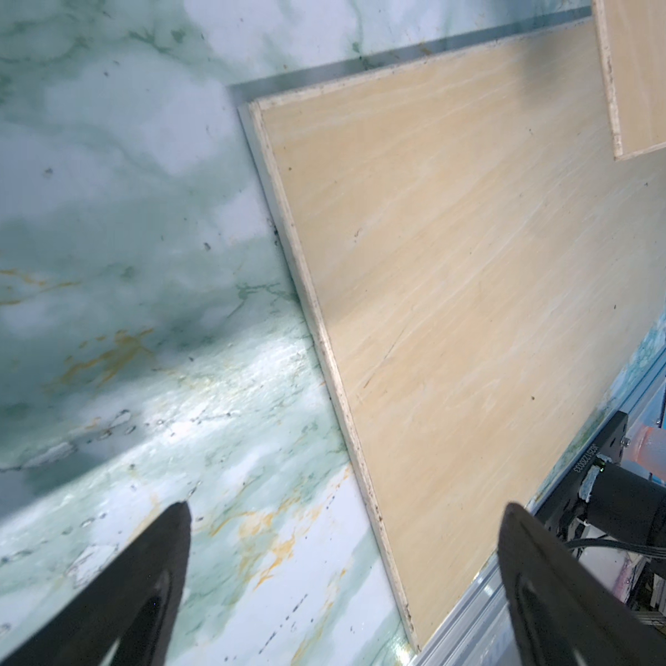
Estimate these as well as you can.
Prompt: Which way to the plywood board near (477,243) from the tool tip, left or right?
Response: Right, as far as I can tell.

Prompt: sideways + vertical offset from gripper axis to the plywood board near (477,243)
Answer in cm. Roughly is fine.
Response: Move 7 cm to the right and 3 cm up.

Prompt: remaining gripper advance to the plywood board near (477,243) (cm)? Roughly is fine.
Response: Around 12 cm to go.

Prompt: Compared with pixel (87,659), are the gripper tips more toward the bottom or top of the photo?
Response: The gripper tips are nearer the top of the photo than pixel (87,659).

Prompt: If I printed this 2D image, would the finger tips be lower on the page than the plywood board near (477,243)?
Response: Yes.

